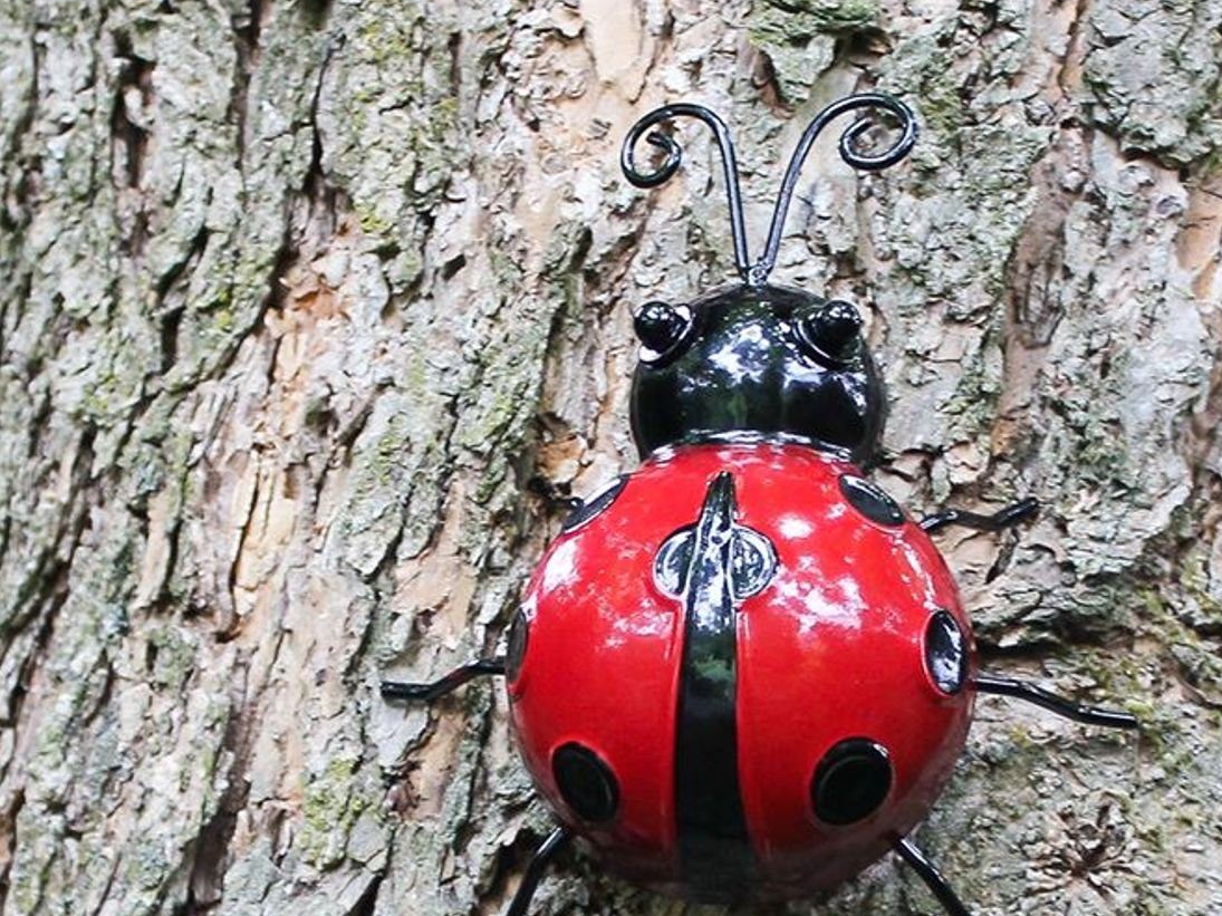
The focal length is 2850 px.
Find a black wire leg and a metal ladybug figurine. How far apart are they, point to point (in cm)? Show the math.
Black wire leg: at (513, 908), depth ≈ 56.9 cm
Metal ladybug figurine: at (751, 601), depth ≈ 54.4 cm
Difference in the image plane ≈ 7.8 cm
Depth difference = 56.9 - 54.4 = 2.5 cm
Straight-line distance = sqrt(difference in the image plane^2 + depth difference^2) = sqrt(7.8^2 + 2.5^2) = 8.2 cm
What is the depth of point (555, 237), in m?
0.621
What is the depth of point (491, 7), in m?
0.643
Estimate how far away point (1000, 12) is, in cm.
61.8
